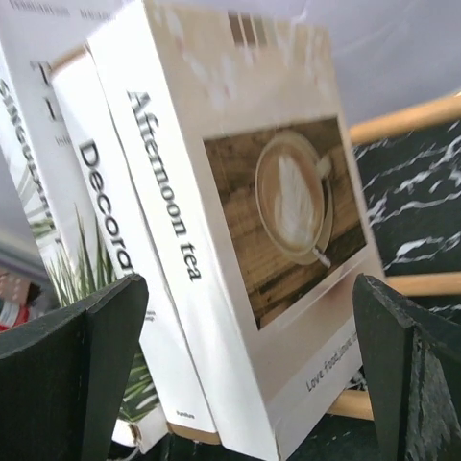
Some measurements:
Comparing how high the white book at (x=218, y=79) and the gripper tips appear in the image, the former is higher.
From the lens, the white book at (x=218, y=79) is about 19.5 centimetres away.
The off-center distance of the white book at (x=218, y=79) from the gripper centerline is 1.4 centimetres left.
